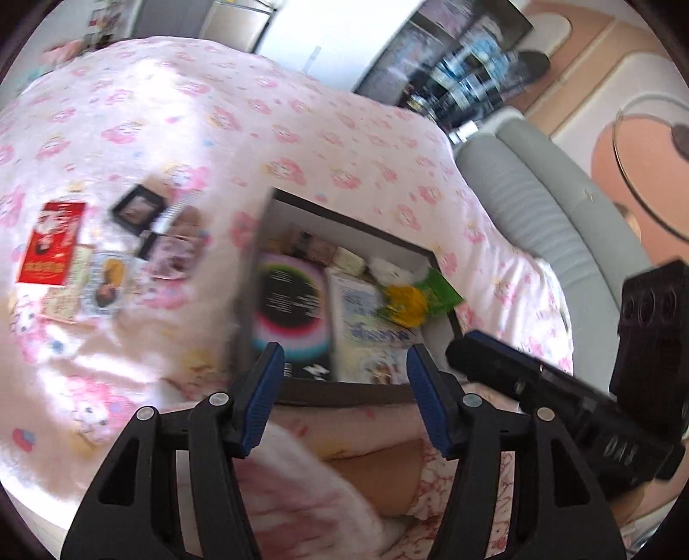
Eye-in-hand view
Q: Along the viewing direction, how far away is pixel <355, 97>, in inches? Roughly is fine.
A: Depth: 40 inches.
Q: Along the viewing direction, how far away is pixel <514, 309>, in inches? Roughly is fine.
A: Depth: 21 inches.
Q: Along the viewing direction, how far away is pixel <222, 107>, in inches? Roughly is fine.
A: Depth: 18 inches.
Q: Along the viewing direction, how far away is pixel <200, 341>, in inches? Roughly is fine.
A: Depth: 10 inches.
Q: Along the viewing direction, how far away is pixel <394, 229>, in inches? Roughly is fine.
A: Depth: 23 inches.
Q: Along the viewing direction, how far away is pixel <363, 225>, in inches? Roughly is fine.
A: Depth: 15 inches.
